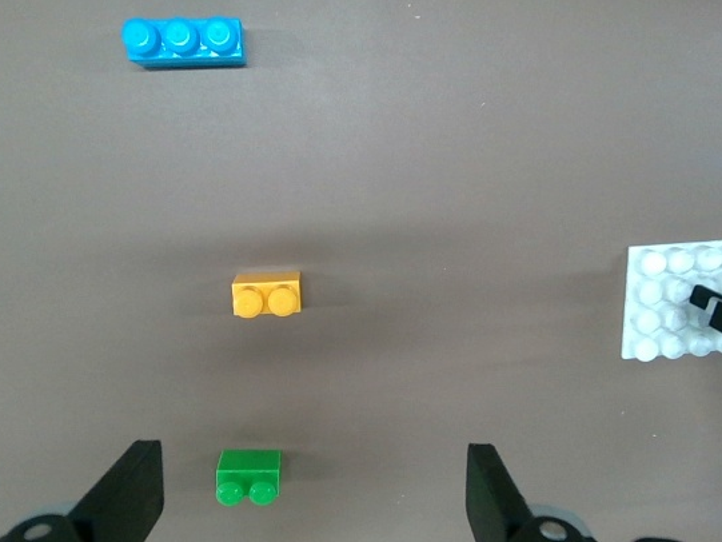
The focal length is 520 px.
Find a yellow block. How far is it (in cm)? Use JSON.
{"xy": [268, 297], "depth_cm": 48.0}
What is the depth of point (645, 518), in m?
0.63
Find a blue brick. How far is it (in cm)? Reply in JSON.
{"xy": [183, 42], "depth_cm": 41.8}
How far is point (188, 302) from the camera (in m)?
0.52
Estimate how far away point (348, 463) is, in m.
0.57
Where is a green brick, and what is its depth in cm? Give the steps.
Pixel: (248, 479)
Endpoints: (216, 477), (280, 477)
Size in the image = 280 - 216 = 64 px
Real size ~ 6.4 cm
Depth = focal length * real size / size in the image = 520 * 6.4 / 64 = 52.0 cm
